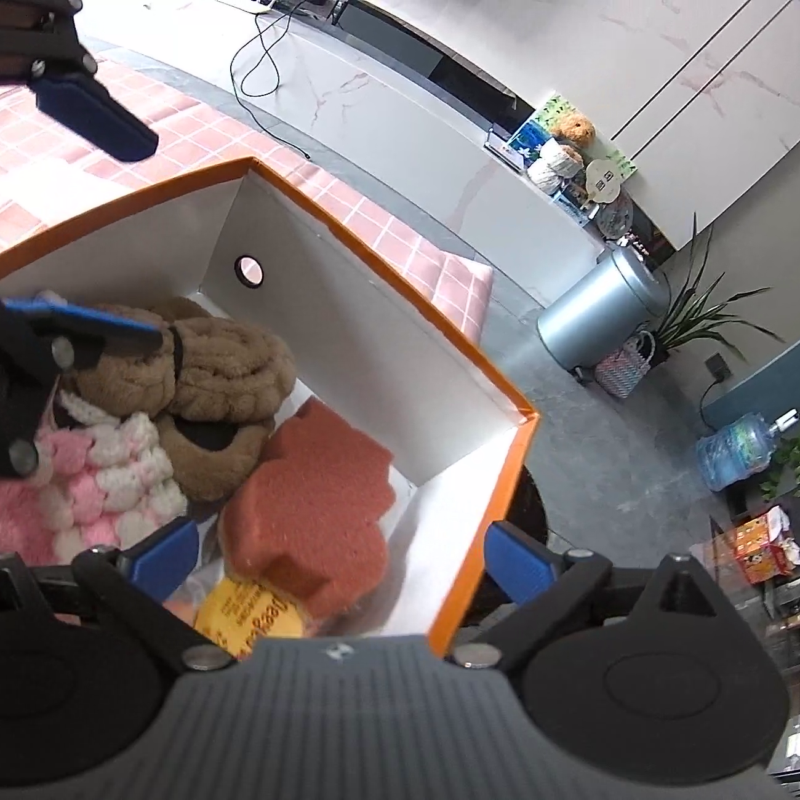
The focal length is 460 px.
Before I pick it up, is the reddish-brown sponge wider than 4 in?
no
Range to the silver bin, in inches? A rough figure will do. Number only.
47
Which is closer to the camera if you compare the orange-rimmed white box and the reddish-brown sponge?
reddish-brown sponge
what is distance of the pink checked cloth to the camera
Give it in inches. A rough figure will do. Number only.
12
